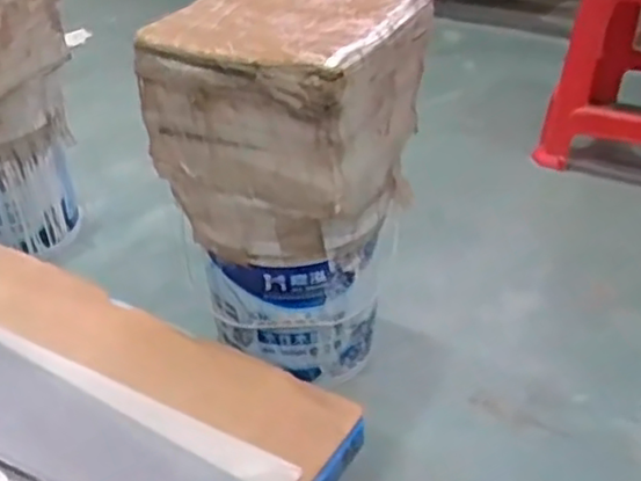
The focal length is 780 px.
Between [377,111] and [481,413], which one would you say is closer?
[377,111]

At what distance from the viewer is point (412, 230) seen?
71.62 inches

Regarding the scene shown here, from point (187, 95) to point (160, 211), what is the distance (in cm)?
81.0

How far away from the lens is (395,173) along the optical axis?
1.22 metres

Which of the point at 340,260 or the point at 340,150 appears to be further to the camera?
the point at 340,260

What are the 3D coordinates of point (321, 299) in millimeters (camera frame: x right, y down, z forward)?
(1, 90, 1204)

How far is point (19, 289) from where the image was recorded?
1.30 metres

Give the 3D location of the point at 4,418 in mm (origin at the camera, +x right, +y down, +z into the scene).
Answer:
(-427, 242, 1019)

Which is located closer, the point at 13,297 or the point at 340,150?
the point at 340,150

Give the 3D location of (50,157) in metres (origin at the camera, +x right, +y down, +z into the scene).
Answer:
(-0.569, -0.177, 1.596)

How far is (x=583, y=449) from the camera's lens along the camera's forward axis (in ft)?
4.07

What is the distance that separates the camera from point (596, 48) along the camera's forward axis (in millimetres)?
2000

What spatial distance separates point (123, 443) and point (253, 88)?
479 millimetres

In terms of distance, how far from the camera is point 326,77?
905 millimetres

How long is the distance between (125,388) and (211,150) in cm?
35.3

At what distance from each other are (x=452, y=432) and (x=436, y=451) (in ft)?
0.16

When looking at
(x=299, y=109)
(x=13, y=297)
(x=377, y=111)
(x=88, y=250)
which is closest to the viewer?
(x=299, y=109)

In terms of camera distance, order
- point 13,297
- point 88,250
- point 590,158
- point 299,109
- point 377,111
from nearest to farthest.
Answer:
point 299,109 < point 377,111 < point 13,297 < point 88,250 < point 590,158

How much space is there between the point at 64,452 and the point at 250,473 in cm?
24.1

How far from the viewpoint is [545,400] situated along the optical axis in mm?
1358

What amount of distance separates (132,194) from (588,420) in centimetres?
114.2

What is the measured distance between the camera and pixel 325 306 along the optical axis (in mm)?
1218

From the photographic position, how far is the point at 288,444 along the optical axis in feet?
3.42
